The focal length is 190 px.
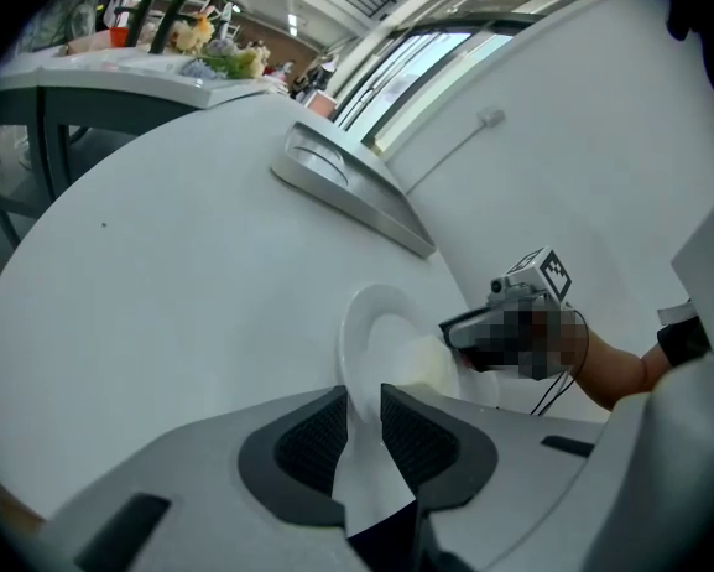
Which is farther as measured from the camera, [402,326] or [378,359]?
[402,326]

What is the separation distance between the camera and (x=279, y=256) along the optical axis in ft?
0.46

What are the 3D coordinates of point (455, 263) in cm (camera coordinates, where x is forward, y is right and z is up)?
(60.6, 34.5, 8.2)

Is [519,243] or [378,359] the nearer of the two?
[378,359]

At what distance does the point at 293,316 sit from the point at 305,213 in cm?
12.0

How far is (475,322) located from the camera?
18.0cm

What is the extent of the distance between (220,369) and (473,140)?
0.98m

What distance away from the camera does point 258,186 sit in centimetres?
16.4

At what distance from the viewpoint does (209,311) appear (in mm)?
89

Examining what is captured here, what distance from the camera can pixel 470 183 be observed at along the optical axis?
59.2 centimetres

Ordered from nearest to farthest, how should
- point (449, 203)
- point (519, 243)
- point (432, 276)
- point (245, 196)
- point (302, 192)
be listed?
point (245, 196), point (302, 192), point (432, 276), point (519, 243), point (449, 203)

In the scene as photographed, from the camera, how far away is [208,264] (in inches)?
3.96

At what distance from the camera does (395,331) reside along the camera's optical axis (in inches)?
6.55

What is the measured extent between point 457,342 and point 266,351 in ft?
0.62

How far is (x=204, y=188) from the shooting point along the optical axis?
121 mm

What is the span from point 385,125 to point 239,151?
6.520 ft

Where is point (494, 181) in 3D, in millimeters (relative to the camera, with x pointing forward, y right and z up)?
(526, 483, 375)

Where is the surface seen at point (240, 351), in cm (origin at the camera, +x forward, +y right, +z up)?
(9.0, -6.4, -3.5)

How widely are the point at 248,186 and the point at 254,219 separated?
1.85 inches

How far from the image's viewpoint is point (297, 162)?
0.18m

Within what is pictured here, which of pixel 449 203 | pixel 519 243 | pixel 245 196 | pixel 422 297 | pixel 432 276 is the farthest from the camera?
pixel 449 203

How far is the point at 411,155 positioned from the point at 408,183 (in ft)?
0.57

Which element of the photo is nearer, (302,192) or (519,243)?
(302,192)
